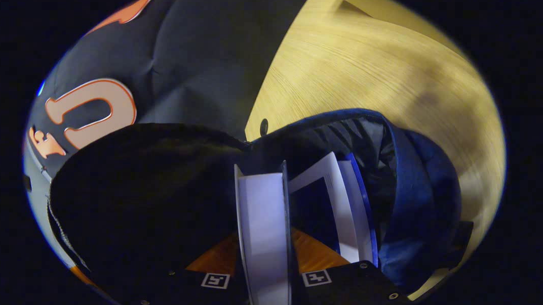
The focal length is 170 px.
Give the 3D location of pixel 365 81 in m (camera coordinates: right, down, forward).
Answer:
(0.133, -0.115, 0.179)

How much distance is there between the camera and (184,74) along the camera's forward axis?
34.1cm

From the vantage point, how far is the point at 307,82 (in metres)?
0.295

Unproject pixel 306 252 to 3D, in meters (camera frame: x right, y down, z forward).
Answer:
(0.025, 0.076, 0.089)

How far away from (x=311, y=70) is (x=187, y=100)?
0.356m

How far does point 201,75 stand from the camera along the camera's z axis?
1.213 feet

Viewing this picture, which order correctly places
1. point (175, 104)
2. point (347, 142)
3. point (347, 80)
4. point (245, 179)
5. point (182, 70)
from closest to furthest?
point (245, 179) → point (347, 142) → point (347, 80) → point (182, 70) → point (175, 104)

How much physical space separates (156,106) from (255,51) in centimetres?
34.0

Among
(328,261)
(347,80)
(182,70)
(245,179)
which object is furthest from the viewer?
(182,70)

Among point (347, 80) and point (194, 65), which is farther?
point (194, 65)

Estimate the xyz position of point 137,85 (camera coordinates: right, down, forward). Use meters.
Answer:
(-0.343, -0.210, 0.278)

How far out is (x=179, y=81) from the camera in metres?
0.348

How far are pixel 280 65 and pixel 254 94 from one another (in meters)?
0.169

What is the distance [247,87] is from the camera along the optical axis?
48.3 cm

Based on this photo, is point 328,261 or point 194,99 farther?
point 194,99

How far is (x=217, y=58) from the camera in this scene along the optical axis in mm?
349

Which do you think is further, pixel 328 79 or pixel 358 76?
pixel 328 79

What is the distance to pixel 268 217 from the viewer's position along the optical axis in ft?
0.348

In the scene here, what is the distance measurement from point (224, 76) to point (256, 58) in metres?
0.112

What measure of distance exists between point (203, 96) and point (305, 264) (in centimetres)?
50.4

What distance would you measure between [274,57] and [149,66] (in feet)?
1.168

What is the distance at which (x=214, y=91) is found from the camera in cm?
43.8

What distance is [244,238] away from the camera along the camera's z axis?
0.322 feet
